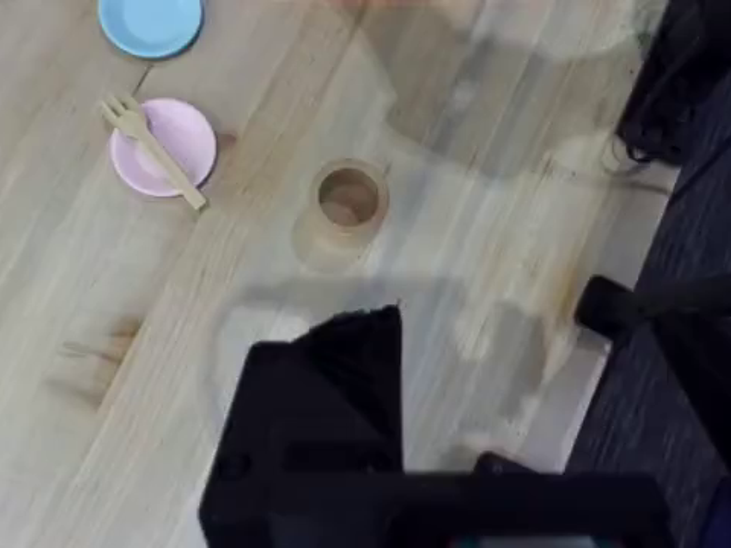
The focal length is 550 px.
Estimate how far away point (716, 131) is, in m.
1.319
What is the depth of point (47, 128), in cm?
43.6
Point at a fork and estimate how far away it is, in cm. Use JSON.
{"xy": [124, 113], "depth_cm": 43.2}
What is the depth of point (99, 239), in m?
0.432
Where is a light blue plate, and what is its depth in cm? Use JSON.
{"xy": [151, 28], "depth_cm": 45.1}
